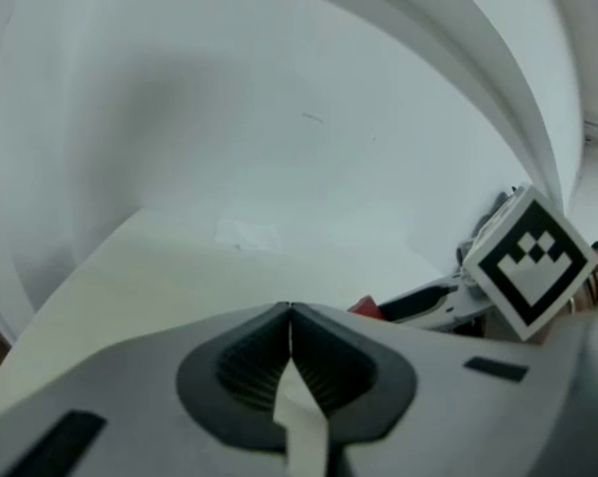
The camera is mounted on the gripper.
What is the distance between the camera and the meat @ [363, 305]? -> About 0.206 m from the camera.
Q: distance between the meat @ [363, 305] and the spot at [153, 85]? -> roughly 0.511 m
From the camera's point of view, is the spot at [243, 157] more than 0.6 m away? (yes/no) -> no
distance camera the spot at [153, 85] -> Estimated at 0.257 m.
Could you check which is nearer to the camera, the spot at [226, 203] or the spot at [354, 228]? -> The spot at [226, 203] is closest.
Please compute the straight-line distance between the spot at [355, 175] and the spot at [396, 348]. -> I get 0.467 m.
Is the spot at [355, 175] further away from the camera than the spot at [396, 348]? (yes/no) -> yes
